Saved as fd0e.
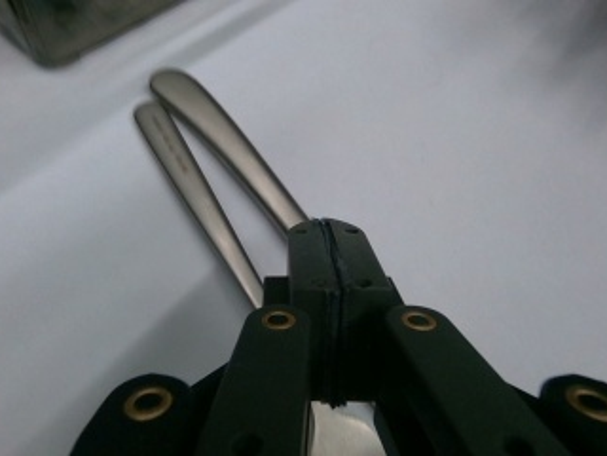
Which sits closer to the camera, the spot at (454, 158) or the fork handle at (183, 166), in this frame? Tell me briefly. The fork handle at (183, 166) is closer to the camera.
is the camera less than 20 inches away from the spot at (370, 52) Yes.
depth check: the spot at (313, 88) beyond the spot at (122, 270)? Yes.
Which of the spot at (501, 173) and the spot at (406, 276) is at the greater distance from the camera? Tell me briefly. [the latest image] I'd go with the spot at (501, 173).
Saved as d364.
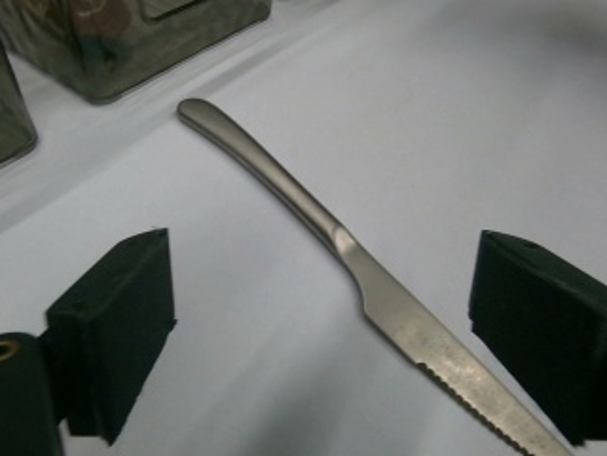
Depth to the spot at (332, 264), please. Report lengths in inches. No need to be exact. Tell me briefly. The spot at (332, 264) sits about 7 inches away.
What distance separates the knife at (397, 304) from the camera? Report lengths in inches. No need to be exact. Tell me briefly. I'd say 6 inches.
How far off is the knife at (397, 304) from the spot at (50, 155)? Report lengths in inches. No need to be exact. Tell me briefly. The distance is about 7 inches.
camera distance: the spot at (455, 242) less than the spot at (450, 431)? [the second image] No.
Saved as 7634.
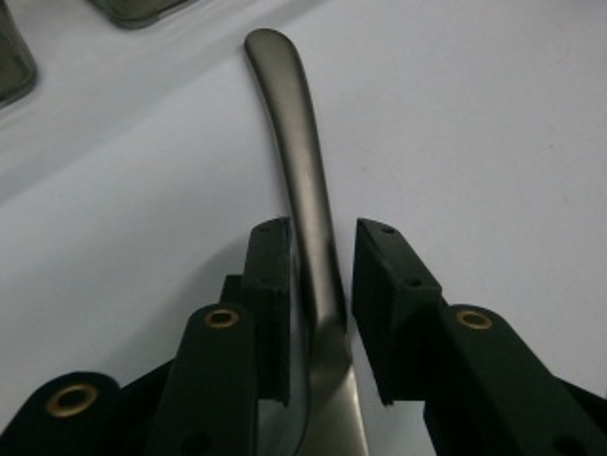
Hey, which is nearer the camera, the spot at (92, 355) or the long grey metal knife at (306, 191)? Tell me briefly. The spot at (92, 355) is nearer the lens.
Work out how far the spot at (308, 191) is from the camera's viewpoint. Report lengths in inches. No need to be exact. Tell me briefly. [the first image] Depth: 6 inches.
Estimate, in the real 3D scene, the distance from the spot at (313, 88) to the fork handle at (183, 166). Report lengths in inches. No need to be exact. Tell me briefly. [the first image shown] Approximately 3 inches.
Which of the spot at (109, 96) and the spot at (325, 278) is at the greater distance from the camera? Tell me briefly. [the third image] The spot at (109, 96) is deeper.
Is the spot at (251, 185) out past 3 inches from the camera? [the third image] Yes.
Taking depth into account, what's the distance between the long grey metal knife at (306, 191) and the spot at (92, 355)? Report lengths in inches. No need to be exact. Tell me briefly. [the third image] About 3 inches, straight-line.
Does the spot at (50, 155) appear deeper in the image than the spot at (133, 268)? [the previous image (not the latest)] Yes.
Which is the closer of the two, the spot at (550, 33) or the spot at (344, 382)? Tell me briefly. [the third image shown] The spot at (344, 382) sits closer.
